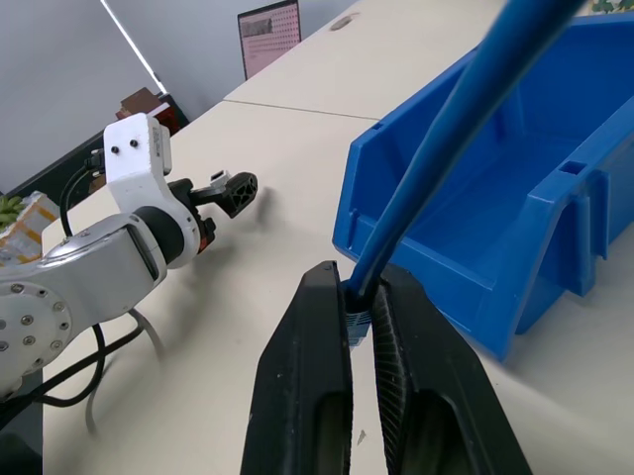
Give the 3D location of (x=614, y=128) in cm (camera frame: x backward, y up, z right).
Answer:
(-14.7, 4.2, 11.6)

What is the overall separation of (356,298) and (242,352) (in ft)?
0.613

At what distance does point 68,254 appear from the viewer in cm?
23.6

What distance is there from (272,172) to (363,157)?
0.667ft

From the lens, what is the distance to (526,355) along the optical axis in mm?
175

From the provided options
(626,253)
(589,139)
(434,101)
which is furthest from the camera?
(434,101)

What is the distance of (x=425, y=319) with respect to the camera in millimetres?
71

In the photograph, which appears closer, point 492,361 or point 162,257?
point 492,361

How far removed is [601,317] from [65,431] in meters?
0.335

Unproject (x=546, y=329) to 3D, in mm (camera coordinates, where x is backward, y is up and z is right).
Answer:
(-179, -42, 109)

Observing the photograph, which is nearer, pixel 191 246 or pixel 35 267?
pixel 35 267

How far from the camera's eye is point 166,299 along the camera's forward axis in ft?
1.081

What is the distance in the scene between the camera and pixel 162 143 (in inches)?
12.00

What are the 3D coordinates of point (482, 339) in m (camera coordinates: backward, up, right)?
(-0.158, -0.042, 0.070)

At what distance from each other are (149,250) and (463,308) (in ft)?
0.673

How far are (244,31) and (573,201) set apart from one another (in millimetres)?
1251

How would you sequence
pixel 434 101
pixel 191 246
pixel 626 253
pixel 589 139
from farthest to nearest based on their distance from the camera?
pixel 191 246
pixel 434 101
pixel 626 253
pixel 589 139

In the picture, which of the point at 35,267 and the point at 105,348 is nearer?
the point at 35,267

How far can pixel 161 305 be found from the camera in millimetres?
327

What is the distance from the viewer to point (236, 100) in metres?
0.671

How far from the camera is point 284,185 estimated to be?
38.0 centimetres

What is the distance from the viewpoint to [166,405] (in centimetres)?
25.0

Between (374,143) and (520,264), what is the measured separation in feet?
0.353
